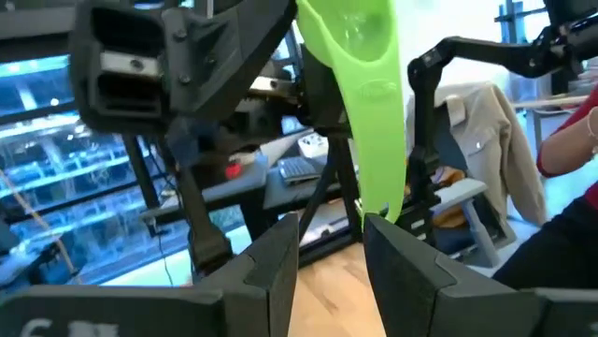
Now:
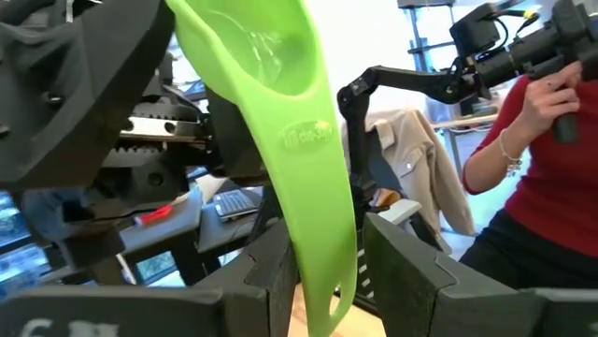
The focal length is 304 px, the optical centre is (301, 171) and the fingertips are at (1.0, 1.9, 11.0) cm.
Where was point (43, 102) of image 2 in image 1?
[205, 63]
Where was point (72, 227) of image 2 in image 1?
[200, 156]
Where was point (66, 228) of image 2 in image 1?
[197, 156]
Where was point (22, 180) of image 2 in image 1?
[195, 112]
